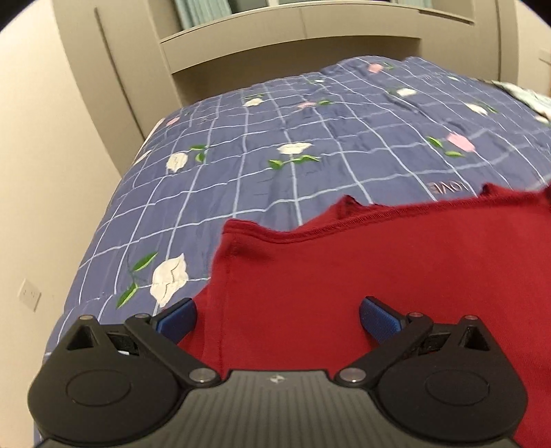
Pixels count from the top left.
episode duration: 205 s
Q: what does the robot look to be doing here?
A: It seems to be handling or folding a piece of clothing laid on a bed.
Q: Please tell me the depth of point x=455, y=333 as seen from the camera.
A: Depth: 7.4 cm.
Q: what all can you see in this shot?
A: A black two-jawed gripper, a red cloth item, a patterned bed cover, a beige headboard, a pale wall and a wall outlet.
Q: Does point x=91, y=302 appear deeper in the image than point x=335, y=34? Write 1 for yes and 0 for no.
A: 0
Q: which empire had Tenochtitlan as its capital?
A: The Aztec Empire
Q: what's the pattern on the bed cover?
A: It has white grid lines on blue-grey, with scattered flowers and green leaves.
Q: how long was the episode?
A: 205 s
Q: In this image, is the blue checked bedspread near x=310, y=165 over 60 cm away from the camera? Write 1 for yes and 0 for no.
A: 0
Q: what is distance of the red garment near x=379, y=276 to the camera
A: Roughly 16.1 cm.
